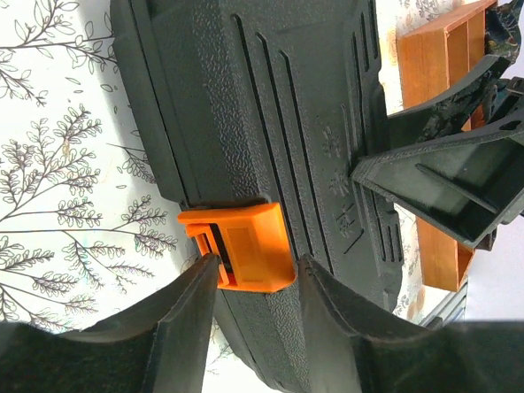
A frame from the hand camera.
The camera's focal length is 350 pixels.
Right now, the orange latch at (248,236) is 0.016 meters from the gripper tips.
